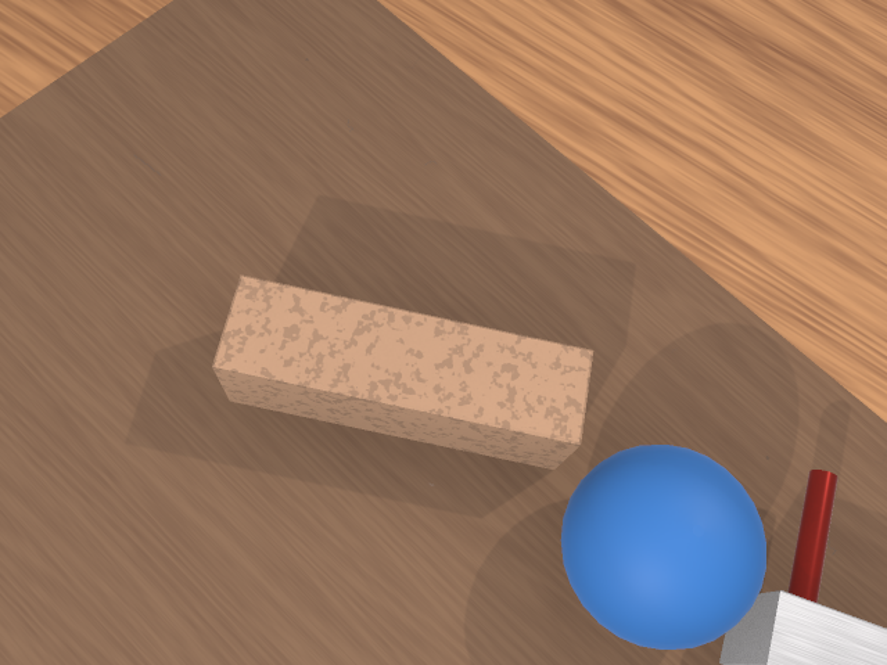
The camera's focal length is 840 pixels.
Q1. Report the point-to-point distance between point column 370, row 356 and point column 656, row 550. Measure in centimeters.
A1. 9.6

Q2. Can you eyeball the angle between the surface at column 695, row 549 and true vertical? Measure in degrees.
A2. 81

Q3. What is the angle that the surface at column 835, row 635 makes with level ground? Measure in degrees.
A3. 0

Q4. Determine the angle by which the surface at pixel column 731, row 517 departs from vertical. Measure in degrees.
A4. 67

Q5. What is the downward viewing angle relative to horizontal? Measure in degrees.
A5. 69

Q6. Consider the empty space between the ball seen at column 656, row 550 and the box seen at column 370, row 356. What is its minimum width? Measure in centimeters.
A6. 0.8

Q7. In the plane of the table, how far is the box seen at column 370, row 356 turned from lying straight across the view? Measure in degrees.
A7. 11

